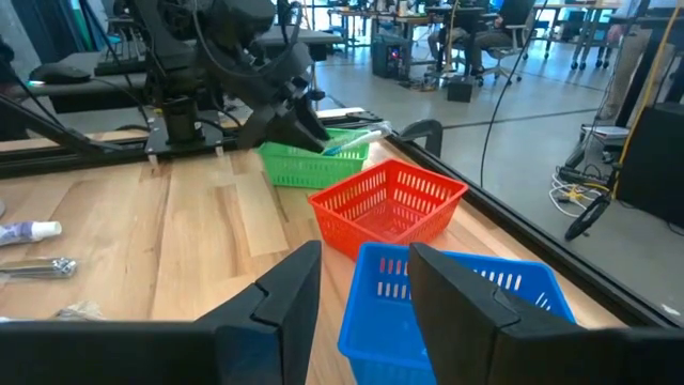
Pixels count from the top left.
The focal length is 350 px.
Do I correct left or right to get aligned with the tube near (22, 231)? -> left
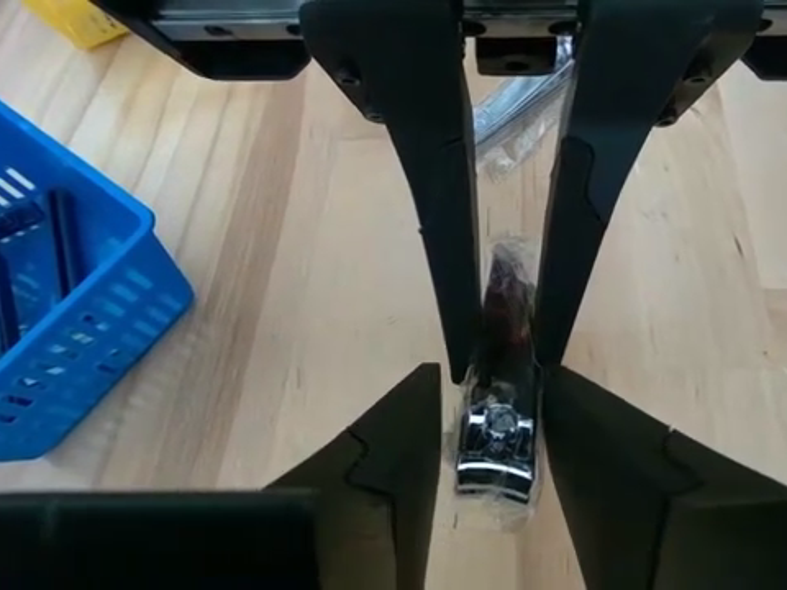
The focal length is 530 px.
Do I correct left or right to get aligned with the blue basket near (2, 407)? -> left
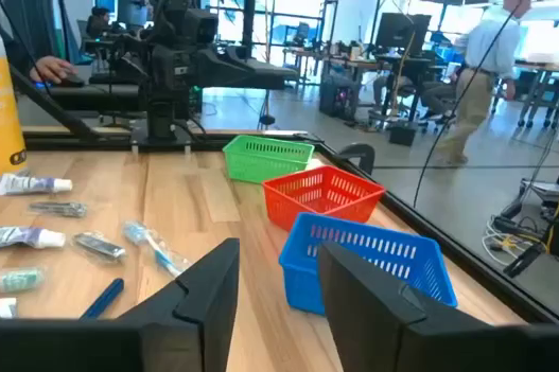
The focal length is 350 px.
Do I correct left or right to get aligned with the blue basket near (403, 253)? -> right
